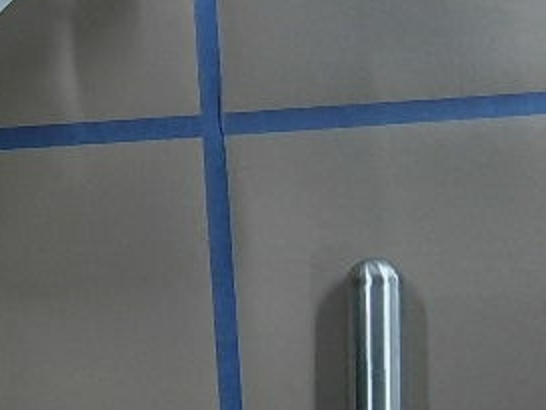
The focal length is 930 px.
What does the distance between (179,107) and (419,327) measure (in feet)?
0.462

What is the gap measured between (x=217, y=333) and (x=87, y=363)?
0.058 meters

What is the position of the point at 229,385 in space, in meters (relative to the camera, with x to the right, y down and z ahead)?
(-0.019, 0.077, 0.395)

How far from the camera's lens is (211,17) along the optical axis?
1.357 ft

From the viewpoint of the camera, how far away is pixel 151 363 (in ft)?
1.291

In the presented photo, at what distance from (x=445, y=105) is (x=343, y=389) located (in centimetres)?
13.1

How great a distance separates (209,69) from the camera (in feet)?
1.348

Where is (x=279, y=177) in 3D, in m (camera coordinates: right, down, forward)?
(0.002, -0.012, 0.408)

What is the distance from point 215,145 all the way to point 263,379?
10.3 cm

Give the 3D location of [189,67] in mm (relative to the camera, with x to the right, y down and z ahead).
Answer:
(-37, -60, 410)

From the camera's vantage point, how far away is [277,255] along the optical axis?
1.324ft

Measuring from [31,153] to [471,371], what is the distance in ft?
0.695

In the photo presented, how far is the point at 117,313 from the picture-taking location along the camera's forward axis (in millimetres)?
395

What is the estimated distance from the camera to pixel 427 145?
415 mm

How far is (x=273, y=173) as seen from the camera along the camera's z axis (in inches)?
16.05

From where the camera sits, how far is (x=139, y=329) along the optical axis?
1.295ft

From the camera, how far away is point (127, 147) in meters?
0.403
